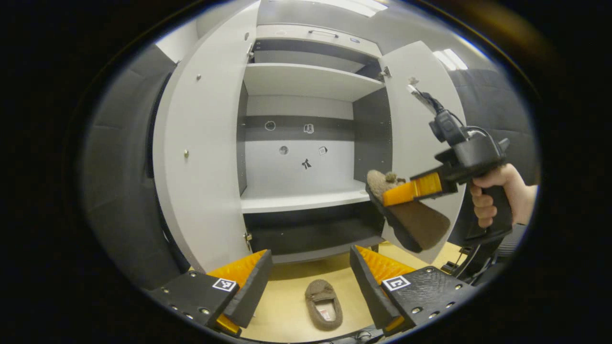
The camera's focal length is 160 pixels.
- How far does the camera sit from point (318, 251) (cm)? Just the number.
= 42.2
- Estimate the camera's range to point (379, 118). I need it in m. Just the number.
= 0.458
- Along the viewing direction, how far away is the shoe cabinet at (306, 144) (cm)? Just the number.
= 56.5
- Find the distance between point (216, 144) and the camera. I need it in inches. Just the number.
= 8.0
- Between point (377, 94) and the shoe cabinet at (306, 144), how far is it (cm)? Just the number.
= 34.9
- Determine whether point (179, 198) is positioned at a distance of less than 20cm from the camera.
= yes
